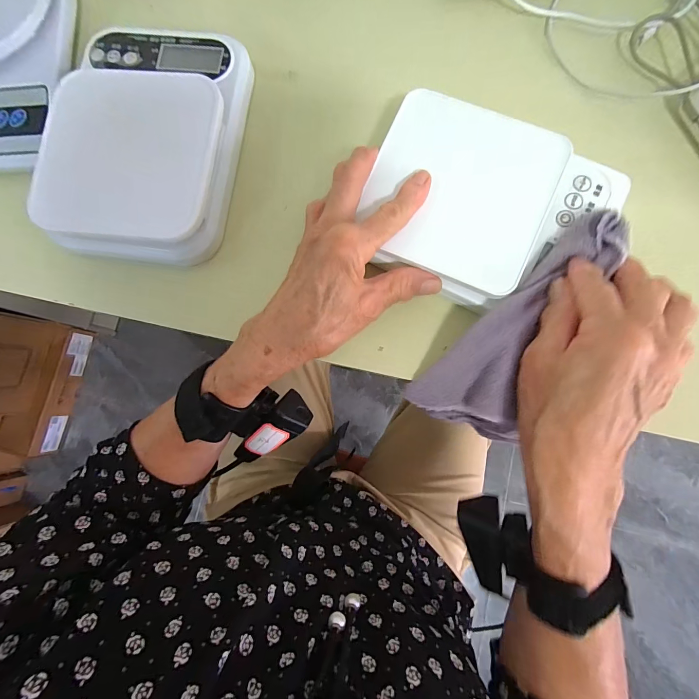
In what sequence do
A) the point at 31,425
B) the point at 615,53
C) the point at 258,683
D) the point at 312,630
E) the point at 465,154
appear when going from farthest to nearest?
the point at 31,425 → the point at 615,53 → the point at 465,154 → the point at 312,630 → the point at 258,683

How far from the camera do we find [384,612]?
241 millimetres

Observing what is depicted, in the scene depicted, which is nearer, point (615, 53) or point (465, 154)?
point (465, 154)

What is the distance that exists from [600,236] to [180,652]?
1.114 feet

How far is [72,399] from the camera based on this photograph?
1.068 m

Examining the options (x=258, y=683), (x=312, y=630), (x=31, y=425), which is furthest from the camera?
(x=31, y=425)

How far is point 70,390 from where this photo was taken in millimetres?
1058

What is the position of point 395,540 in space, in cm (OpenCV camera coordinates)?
(4.8, 19.9, 37.1)

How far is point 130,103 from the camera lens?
27.3 cm

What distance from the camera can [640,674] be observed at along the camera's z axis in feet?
2.816

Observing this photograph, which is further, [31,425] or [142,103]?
[31,425]

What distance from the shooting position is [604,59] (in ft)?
0.965

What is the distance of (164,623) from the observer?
0.187 meters

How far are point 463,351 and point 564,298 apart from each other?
7.1cm

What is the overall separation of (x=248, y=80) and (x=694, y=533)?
130.8cm

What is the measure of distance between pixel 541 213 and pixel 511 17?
19.8 cm

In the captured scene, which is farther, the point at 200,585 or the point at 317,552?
the point at 317,552

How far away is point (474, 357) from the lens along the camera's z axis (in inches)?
9.58

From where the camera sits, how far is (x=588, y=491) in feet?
0.647

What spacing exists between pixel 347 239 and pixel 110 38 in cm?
29.8

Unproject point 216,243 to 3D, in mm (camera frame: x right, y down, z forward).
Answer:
(-107, -85, 287)

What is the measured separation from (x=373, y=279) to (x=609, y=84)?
10.47 inches

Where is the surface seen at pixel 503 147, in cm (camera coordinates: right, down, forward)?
(10.9, -14.2, 25.1)
